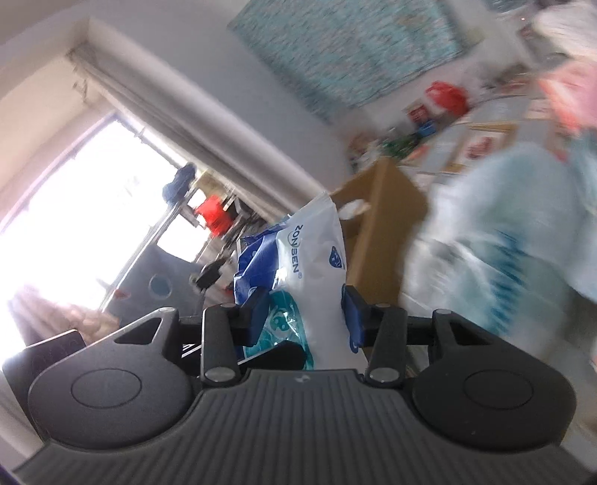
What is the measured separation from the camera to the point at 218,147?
196.3cm

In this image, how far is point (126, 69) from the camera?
65.06 inches

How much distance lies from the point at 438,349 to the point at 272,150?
1.989m

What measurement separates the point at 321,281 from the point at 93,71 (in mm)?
2687

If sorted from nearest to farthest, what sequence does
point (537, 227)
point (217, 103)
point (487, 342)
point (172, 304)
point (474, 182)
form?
point (487, 342) → point (537, 227) → point (474, 182) → point (217, 103) → point (172, 304)

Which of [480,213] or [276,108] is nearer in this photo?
[480,213]

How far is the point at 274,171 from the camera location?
83.33 inches

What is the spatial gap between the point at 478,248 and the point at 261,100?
6.620 ft

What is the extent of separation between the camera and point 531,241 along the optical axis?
0.170 metres

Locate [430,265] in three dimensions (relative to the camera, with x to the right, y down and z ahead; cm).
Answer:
(12.4, 3.4, 25.5)

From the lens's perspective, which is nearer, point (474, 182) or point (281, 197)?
point (474, 182)

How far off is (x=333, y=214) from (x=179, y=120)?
2131 mm

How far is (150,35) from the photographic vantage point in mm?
1482

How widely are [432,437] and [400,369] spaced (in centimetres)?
2.3

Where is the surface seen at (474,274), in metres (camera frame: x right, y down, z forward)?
(0.146, 0.038, 0.206)

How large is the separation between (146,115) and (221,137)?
2.202ft

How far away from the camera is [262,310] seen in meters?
0.112

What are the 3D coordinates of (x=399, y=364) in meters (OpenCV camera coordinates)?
(0.023, 0.033, 0.061)

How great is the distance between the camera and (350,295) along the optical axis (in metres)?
0.116

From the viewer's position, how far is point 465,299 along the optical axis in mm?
210

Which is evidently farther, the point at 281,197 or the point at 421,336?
the point at 281,197

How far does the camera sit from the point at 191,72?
1639 millimetres

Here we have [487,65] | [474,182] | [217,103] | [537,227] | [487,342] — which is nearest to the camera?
[487,342]
